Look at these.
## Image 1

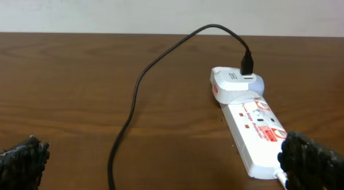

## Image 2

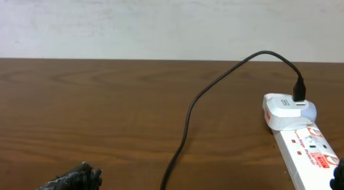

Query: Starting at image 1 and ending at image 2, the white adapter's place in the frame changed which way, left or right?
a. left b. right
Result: b
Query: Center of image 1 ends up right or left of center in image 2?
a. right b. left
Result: a
